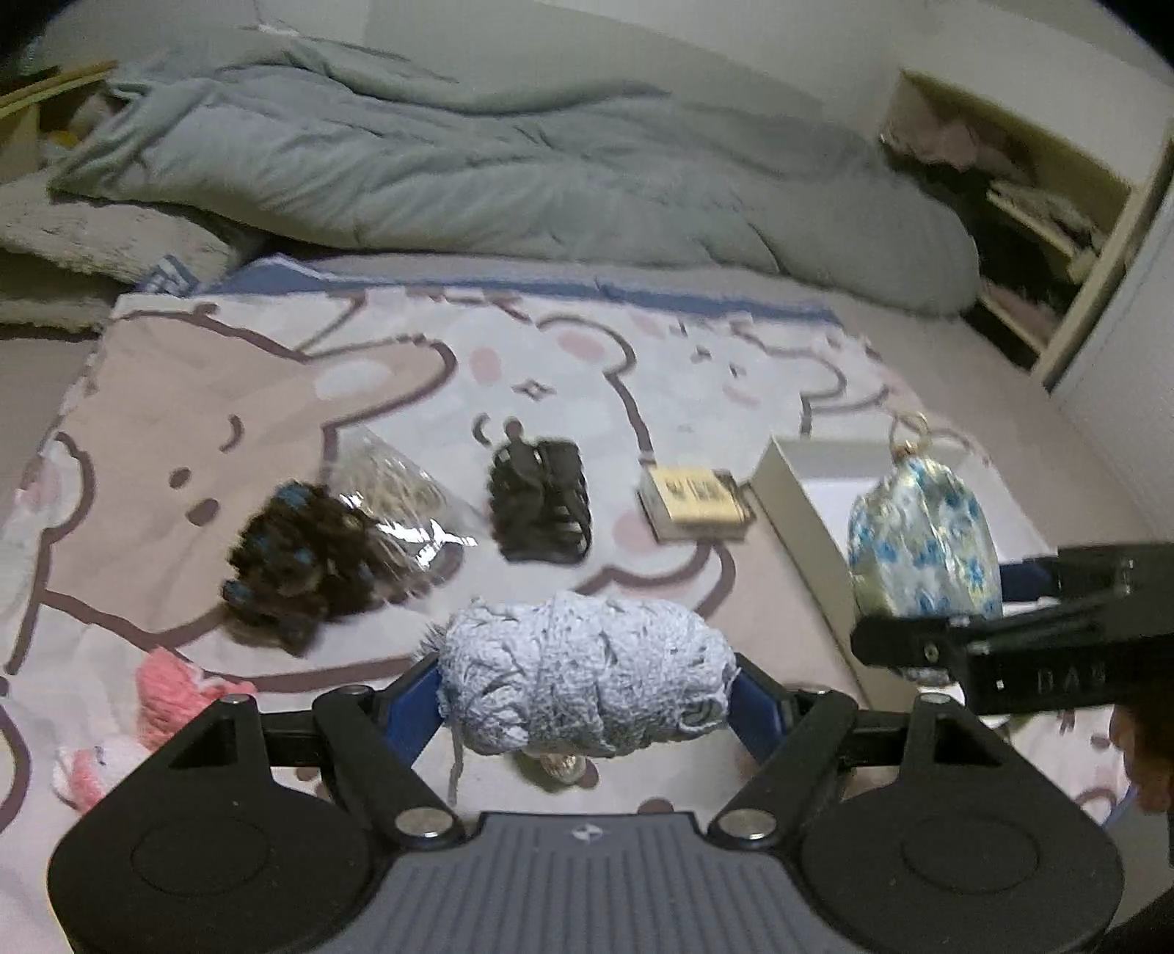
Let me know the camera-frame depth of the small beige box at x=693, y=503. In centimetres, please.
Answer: 37.4 cm.
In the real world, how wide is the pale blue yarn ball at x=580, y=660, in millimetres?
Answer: Roughly 39 mm.
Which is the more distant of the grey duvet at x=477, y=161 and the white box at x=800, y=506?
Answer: The grey duvet.
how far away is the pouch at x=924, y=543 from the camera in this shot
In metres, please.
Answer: Looks like 0.183 m.
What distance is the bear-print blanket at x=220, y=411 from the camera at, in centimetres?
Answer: It's roughly 35.8 cm from the lens.
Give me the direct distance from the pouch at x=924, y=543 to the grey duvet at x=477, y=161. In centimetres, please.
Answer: Around 74.7 cm.
